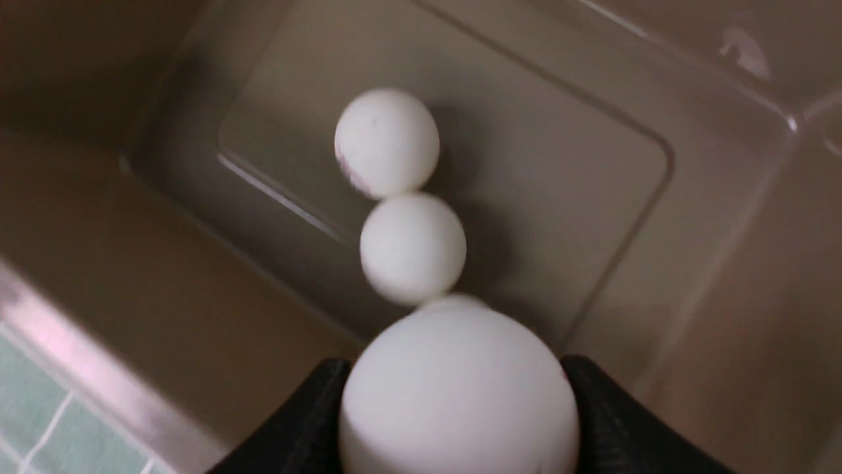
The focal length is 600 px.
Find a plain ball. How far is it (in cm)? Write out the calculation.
Position in the image: (413, 247)
Edge pixels: (400, 195), (425, 301)
Apparent size = sqrt((425 - 400)^2 + (301 - 195)^2) = 109 px
Actual size ≈ 3.9 cm
Distance from the camera = focal length * actual size / apparent size = 600 * 3.9 / 109 = 21.5 cm
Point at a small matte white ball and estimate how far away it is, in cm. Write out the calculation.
Position in the image: (387, 132)
Edge pixels: (374, 90), (398, 193)
Apparent size = sqrt((398 - 374)^2 + (193 - 90)^2) = 106 px
Actual size ≈ 4.0 cm
Distance from the camera = focal length * actual size / apparent size = 600 * 4.0 / 106 = 22.6 cm
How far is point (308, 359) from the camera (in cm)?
21.7
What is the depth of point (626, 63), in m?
0.246
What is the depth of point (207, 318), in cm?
20.4
